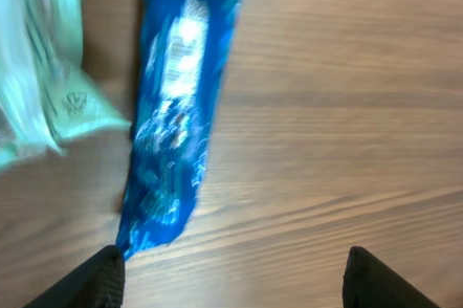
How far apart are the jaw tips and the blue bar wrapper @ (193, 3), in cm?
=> Around 12.2 cm to the blue bar wrapper.
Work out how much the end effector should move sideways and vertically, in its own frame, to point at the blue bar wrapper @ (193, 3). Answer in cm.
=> Move the gripper 1.7 cm to the left and 6.2 cm up.
